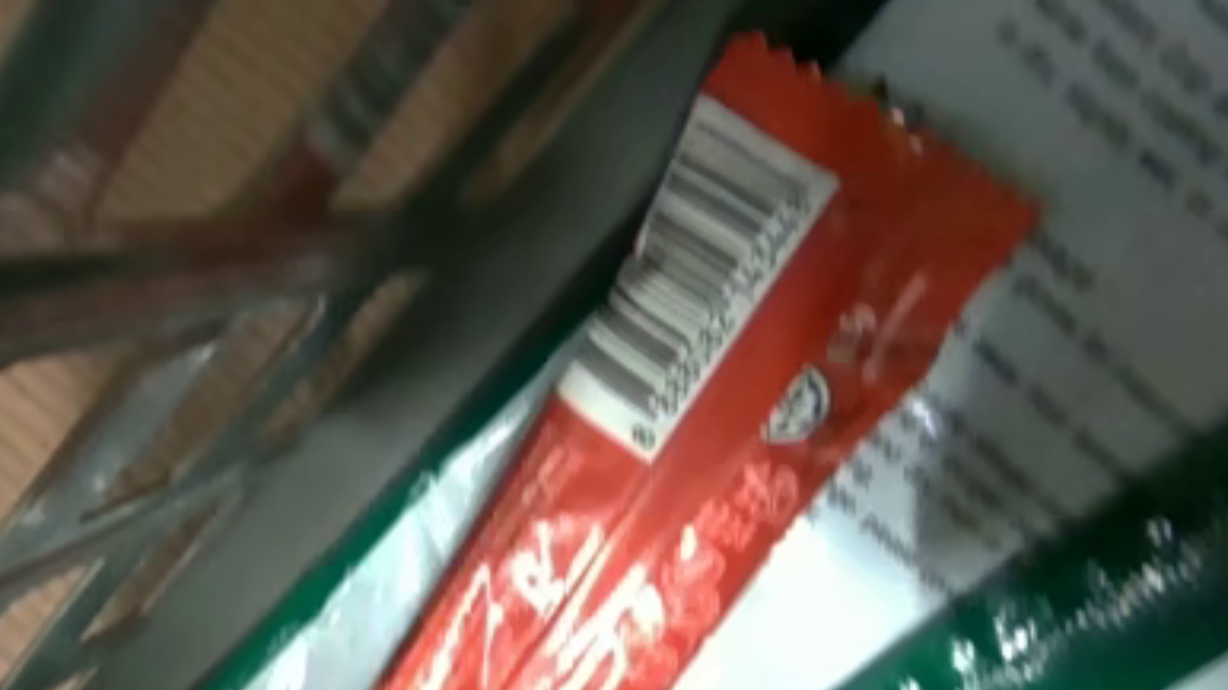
Suppose the fingers open to 0.98 inches. Is the barcode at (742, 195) narrow enough to slip between them? Yes or no?
Answer: Yes
Looking through the camera, how would the red snack packet at (828, 233) have to move, left/right, up/down and forward/back, to end up at the barcode at (742, 195)?
Answer: 0.3 inches to the left; 0.1 inches up; 0.0 inches forward
